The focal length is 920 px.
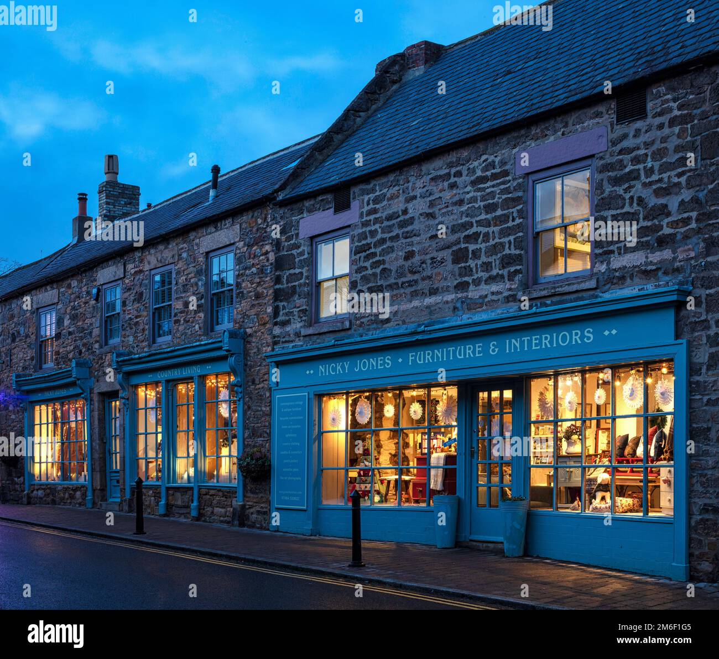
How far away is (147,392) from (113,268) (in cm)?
351

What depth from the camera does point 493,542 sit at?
1309 cm

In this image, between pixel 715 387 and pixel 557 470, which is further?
pixel 557 470

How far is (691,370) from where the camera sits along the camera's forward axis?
1052 centimetres

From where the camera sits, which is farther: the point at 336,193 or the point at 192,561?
the point at 336,193

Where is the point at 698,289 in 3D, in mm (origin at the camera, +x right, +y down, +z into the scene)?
(3867, -451, 10500)

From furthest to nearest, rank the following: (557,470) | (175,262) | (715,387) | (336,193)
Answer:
(175,262) > (336,193) > (557,470) > (715,387)

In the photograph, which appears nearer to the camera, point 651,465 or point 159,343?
point 651,465

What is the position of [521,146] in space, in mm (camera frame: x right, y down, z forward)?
(2277, -2572, 12922)

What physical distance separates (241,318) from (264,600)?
966cm

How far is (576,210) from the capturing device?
12211 mm

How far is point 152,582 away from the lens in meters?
10.5

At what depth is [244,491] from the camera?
17844 mm

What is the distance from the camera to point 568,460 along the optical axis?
1222 centimetres

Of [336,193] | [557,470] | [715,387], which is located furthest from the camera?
[336,193]

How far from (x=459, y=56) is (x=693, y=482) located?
10.2 metres

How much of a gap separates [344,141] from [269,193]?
1944 millimetres

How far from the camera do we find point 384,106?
18281 mm

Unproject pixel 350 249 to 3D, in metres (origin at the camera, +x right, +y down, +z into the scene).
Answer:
(-0.15, -1.37, 15.82)

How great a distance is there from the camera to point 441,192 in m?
14.1

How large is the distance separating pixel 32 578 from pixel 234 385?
769 cm

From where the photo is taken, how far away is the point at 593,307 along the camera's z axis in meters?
11.4

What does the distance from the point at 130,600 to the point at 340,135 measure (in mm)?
11320
